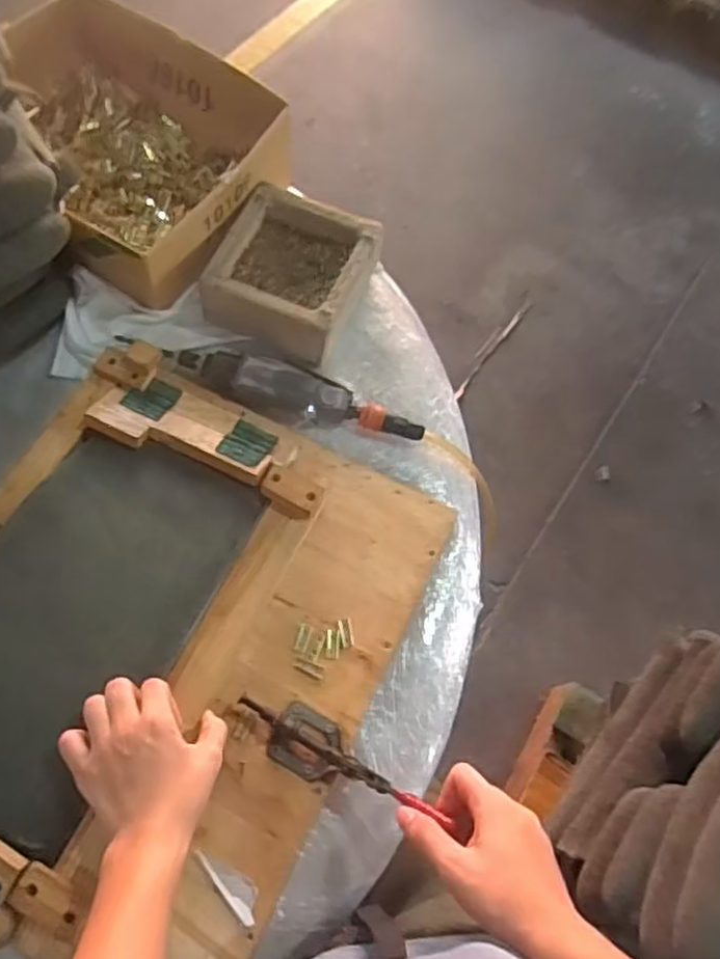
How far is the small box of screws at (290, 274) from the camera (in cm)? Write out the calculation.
Endpoints: (323, 203), (260, 344)
Physical span ~ 17.9 cm
Apparent span = sqrt((323 - 260)**2 + (344 - 203)**2) = 154 px
Focal length ~ 700 px
Distance = focal length * physical span / apparent span = 700 * 17.9 / 154 = 81.4 cm
